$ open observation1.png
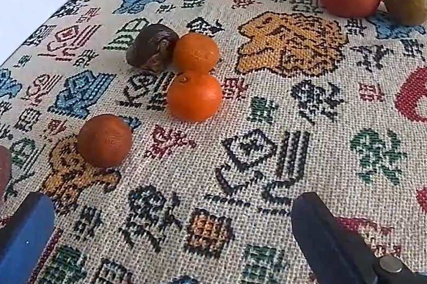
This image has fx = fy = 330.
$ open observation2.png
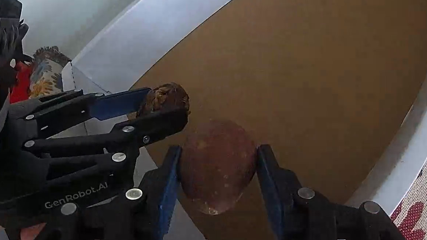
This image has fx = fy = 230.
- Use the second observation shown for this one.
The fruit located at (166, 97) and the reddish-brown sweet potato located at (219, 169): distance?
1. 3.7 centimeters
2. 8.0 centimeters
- 2.
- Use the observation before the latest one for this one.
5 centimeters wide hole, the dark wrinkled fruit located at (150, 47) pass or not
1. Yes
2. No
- 1.
